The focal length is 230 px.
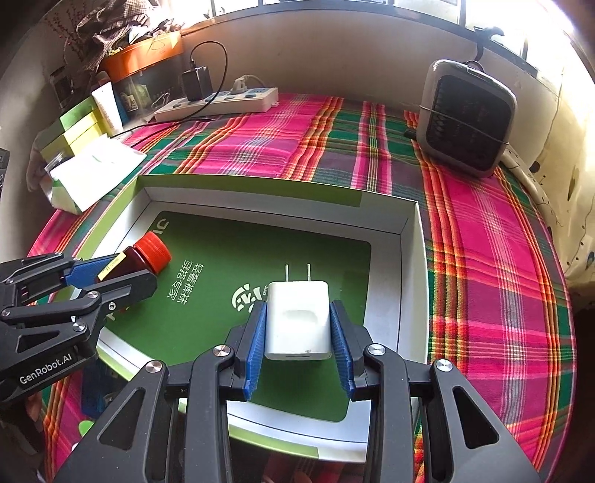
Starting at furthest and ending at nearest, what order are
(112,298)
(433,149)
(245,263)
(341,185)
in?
(433,149) > (341,185) > (245,263) > (112,298)

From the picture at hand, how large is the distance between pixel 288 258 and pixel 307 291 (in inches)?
1.64

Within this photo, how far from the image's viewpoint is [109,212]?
0.491 feet

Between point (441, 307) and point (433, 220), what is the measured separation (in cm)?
8.2

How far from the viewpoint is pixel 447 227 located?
0.168m

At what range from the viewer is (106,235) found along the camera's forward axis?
0.150m

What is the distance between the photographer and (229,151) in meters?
0.242

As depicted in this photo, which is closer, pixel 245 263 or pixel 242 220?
pixel 245 263

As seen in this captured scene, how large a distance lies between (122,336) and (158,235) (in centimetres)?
9.0

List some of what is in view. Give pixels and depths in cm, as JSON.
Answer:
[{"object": "white plug adapter", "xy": [297, 319], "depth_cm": 10.8}, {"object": "bottle", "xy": [143, 258], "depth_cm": 12.7}]

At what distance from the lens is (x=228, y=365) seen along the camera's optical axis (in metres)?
0.075

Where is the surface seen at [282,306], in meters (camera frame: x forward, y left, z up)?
(0.112, 0.007, -0.029)

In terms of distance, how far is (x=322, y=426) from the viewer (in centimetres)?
9.2

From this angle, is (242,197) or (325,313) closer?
(325,313)

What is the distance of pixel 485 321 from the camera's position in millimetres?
117

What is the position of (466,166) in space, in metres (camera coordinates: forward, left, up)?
(0.208, -0.208, 0.101)

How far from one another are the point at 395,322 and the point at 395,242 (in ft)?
0.197

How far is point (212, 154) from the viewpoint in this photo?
24.1 centimetres
